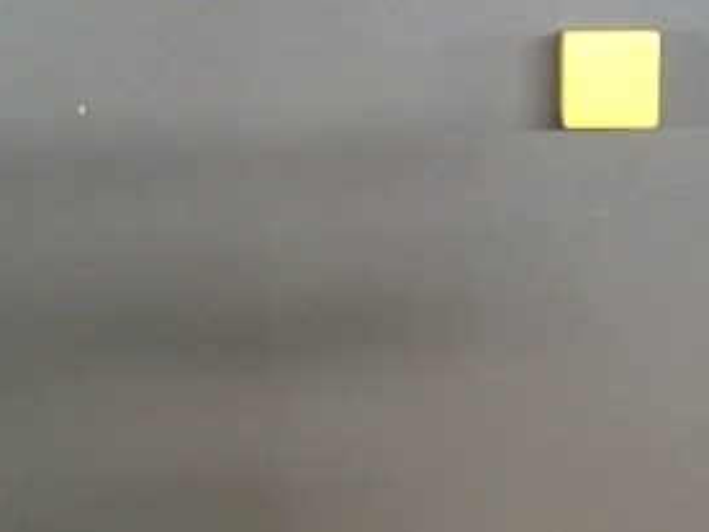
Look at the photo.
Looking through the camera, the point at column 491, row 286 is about 0.585 m away.
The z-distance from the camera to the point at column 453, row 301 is 0.591 m.
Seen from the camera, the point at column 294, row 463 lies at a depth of 0.635 m.
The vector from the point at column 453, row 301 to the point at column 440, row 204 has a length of 0.059 m.
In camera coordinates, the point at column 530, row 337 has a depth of 0.589 m.
